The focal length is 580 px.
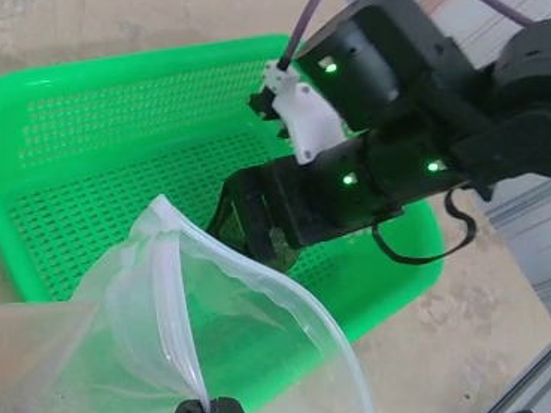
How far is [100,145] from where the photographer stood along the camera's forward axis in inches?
18.58

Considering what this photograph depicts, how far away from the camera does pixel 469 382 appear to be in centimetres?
63.1

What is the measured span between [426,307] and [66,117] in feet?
1.395

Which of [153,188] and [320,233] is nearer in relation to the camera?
[320,233]

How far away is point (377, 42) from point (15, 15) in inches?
13.86

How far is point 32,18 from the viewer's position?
1.700 feet

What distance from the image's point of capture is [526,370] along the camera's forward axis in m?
0.695

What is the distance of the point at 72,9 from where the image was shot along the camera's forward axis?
55.1cm

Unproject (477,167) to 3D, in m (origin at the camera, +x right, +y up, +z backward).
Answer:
(0.109, 0.021, -0.335)

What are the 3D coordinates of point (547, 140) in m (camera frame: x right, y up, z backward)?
(0.133, 0.032, -0.306)

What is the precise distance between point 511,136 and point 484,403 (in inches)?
16.22

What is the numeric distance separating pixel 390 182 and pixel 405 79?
68 millimetres

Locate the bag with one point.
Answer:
[26, 366]

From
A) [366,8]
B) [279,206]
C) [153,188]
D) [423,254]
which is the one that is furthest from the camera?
[423,254]

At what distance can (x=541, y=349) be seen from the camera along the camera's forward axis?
730 mm

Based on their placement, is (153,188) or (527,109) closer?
(527,109)

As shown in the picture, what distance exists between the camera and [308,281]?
55.5cm

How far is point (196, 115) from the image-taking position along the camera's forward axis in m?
0.537
